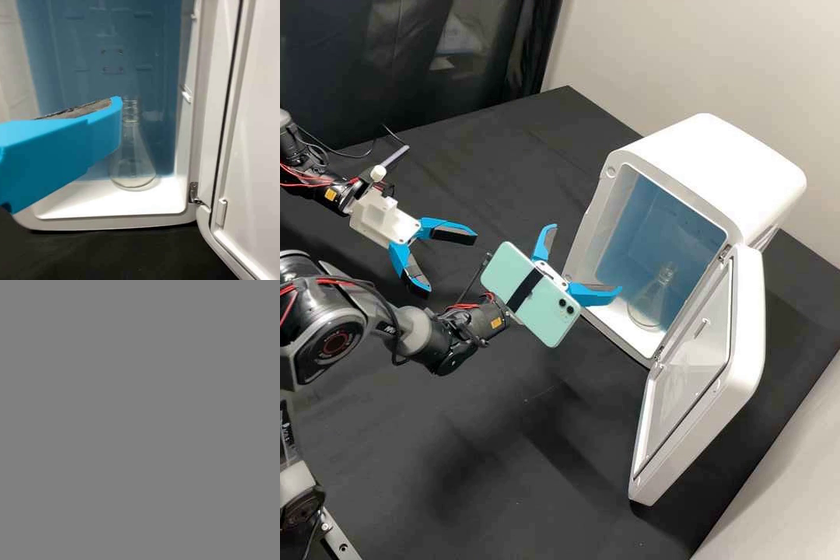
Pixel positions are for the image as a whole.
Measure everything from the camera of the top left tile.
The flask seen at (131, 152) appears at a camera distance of 42 centimeters.
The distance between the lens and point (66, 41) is 35 centimeters.
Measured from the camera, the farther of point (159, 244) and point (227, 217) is point (159, 244).
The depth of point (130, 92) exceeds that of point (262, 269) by 11 centimeters.
